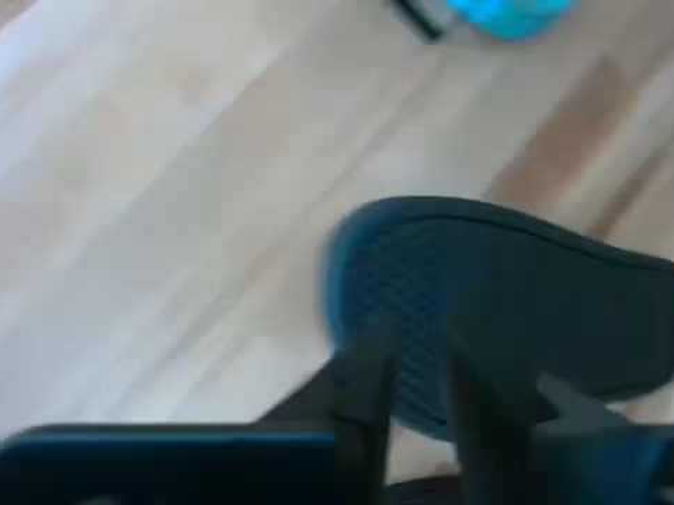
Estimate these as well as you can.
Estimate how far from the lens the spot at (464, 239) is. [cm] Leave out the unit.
21
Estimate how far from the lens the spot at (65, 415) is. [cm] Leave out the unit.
23
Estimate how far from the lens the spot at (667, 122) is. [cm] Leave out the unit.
29
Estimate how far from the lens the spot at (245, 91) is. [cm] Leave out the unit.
24
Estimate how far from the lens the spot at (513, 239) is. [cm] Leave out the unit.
22
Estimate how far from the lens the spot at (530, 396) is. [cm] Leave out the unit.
6
